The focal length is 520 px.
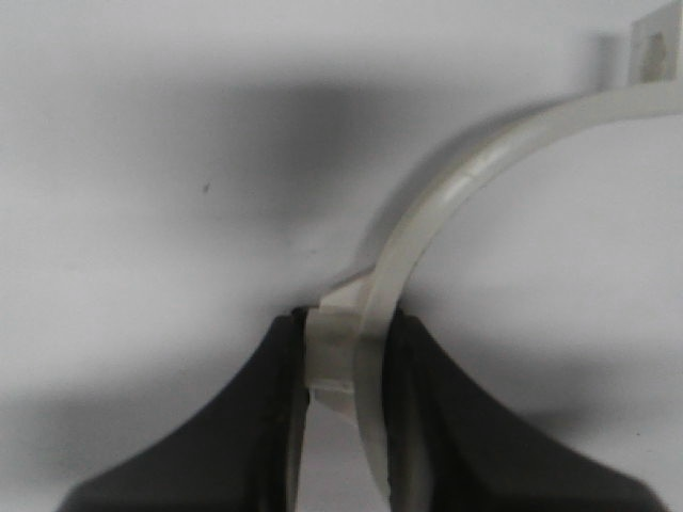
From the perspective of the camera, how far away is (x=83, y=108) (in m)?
0.113

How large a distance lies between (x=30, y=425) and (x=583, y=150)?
14.7 centimetres

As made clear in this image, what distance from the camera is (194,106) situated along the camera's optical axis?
11.7 cm

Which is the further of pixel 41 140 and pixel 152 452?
pixel 41 140

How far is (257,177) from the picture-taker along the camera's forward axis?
121 mm

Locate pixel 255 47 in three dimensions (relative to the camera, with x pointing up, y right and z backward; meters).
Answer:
(0.041, -0.019, -0.118)

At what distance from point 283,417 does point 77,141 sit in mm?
74

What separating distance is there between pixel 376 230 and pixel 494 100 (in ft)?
0.142

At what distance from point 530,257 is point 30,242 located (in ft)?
0.387

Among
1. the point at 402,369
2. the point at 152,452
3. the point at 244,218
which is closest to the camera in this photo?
the point at 152,452

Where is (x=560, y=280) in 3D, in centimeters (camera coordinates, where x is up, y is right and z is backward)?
(-1.3, 5.7, -13.8)

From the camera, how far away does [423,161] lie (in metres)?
0.128

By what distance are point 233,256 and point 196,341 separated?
0.022 metres

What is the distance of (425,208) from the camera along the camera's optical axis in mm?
113

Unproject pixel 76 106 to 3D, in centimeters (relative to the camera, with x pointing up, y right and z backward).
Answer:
(2.7, -5.7, -11.3)

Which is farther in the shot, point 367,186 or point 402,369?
point 367,186

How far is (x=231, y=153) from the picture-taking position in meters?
0.119

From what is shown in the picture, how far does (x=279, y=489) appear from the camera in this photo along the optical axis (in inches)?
3.17

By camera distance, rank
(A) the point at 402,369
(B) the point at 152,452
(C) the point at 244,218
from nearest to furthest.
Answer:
(B) the point at 152,452, (A) the point at 402,369, (C) the point at 244,218

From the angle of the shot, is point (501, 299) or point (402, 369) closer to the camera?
point (402, 369)

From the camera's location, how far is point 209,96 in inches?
4.61

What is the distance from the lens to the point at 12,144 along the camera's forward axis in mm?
111

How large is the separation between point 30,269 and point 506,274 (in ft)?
0.366
